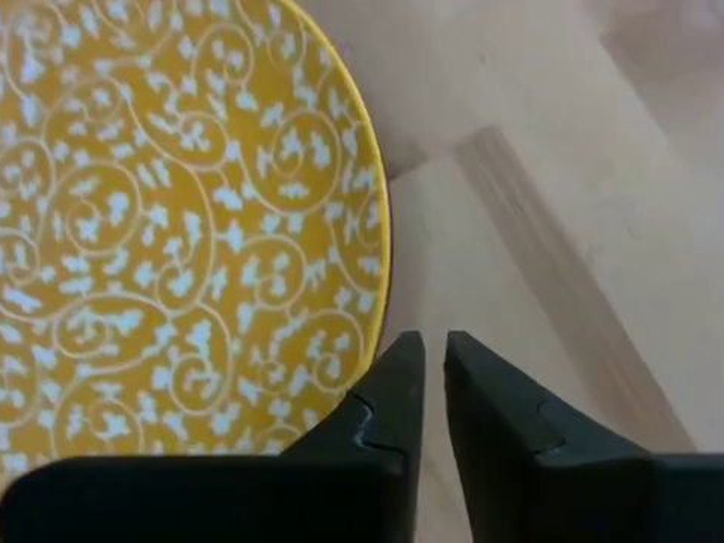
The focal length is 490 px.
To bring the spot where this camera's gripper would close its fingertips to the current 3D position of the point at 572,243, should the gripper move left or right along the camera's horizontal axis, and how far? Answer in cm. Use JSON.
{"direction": "right", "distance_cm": 4.4}

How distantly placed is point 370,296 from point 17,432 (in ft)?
0.418

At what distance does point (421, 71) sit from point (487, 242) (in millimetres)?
61

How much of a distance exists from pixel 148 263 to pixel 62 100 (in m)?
0.066

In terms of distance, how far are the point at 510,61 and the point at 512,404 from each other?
0.411ft

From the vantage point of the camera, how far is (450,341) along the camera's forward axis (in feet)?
0.321

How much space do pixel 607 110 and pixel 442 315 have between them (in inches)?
3.23

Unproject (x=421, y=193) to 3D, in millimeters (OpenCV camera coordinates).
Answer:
(19, -25, 156)

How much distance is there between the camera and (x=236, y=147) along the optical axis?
15.6cm

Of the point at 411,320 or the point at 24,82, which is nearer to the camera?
the point at 411,320

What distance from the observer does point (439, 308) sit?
0.151 m

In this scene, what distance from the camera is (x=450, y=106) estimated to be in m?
0.157

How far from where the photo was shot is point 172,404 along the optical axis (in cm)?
15.5

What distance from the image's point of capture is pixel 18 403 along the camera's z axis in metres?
0.167

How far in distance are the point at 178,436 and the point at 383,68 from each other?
5.29 inches

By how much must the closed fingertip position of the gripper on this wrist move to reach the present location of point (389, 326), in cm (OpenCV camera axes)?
(-1.1, -0.1, 4.6)

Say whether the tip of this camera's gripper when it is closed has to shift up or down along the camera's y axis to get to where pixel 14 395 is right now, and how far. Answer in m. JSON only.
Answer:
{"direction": "down", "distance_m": 0.023}

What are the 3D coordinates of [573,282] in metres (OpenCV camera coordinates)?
(0.064, 0.003, 0.142)

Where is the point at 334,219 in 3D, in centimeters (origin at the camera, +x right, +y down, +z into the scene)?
(-0.7, -1.5, 13.8)

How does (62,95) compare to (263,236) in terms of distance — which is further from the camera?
(62,95)

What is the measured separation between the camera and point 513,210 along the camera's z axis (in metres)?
0.149

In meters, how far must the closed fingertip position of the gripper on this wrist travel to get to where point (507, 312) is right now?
0.045

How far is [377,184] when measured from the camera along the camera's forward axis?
0.419ft

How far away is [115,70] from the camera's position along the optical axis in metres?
0.169
